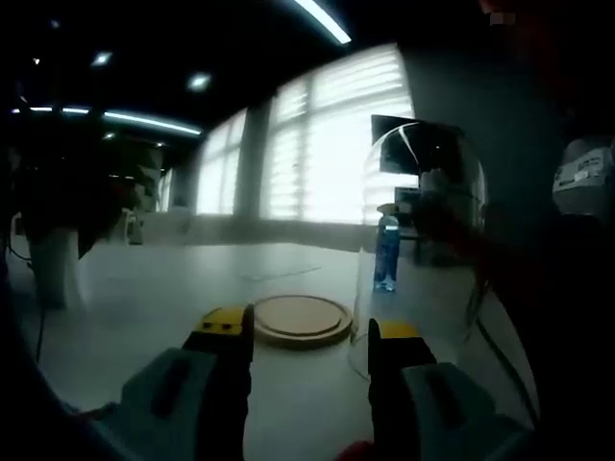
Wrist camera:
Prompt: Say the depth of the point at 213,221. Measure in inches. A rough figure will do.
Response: ~127 inches.

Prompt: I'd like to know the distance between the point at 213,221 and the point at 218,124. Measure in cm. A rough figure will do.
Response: ~193 centimeters.

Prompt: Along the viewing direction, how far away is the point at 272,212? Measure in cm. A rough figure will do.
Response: ~231 centimeters.

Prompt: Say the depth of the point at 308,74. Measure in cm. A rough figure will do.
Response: ~200 centimeters.

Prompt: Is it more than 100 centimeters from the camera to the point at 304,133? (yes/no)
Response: Yes.

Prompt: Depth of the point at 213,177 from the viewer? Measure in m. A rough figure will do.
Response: ~3.30 meters.

